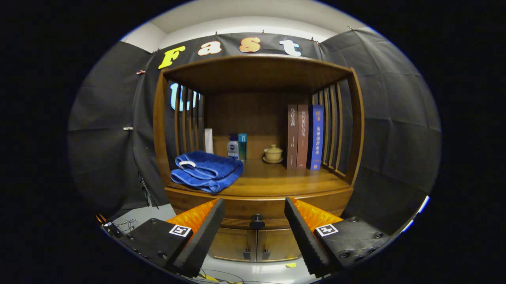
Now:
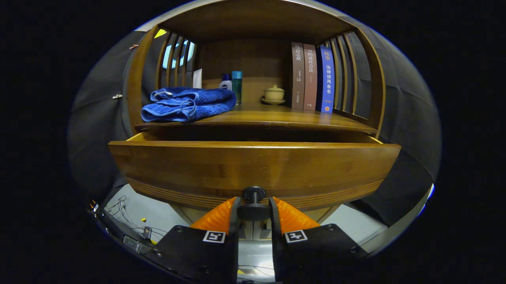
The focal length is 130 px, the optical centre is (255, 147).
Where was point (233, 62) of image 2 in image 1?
[238, 118]
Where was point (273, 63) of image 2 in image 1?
[272, 120]
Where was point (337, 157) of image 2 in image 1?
hidden
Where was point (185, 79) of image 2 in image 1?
[198, 136]
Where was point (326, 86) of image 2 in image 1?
[315, 147]
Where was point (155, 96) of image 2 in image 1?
[181, 164]
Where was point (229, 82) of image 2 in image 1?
[236, 143]
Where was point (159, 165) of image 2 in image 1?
hidden
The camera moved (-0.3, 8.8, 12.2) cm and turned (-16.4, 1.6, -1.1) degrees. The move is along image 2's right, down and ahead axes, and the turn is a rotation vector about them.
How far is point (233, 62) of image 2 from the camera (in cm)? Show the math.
Match in image 1: (238, 118)
Lens distortion: too large to triangulate
Depth by eye ≈ 41.4 cm
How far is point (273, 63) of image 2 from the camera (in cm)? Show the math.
Match in image 1: (272, 120)
Lens distortion: too large to triangulate
Depth by eye ≈ 41.3 cm
